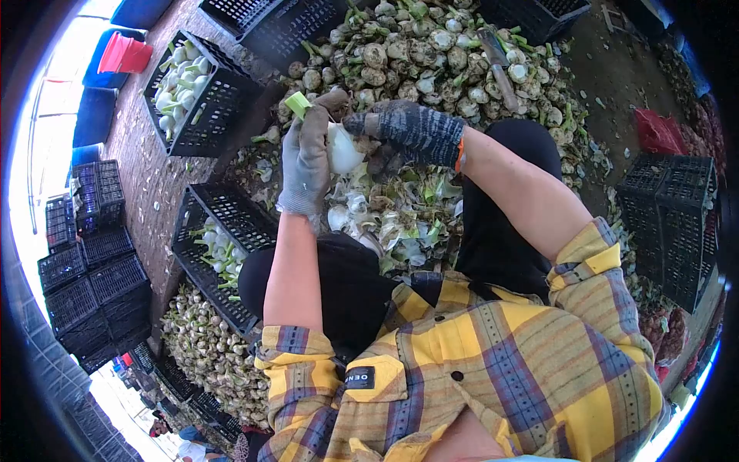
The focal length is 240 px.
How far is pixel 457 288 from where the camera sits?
0.35 meters

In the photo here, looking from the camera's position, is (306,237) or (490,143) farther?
(306,237)

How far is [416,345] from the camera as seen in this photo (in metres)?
0.25

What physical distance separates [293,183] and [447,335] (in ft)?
0.78

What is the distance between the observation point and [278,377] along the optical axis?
217mm

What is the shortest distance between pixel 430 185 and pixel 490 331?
1.560 ft

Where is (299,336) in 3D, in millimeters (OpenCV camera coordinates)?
(-86, 129, 254)

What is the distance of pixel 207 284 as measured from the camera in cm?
67.9

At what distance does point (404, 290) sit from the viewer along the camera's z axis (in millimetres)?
407

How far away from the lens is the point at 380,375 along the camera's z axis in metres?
0.21

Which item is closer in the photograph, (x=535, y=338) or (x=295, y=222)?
(x=535, y=338)

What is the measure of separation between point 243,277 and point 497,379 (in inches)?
14.09

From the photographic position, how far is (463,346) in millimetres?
218

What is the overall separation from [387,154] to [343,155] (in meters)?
0.06

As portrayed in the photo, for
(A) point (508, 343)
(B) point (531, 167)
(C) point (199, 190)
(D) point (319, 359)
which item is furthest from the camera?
(C) point (199, 190)

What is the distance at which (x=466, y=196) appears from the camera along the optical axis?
342mm

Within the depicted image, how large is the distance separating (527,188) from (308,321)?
0.962 ft

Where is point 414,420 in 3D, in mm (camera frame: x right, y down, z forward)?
(39, 175, 162)

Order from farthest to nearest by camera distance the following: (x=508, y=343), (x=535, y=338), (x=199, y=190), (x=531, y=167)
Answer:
(x=199, y=190)
(x=531, y=167)
(x=508, y=343)
(x=535, y=338)

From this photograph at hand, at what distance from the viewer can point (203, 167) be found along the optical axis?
2.351 ft

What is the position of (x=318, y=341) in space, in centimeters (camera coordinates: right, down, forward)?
(-6.5, 14.0, 26.6)

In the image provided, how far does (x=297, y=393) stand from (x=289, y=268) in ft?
0.48

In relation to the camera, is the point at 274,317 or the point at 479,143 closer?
the point at 479,143
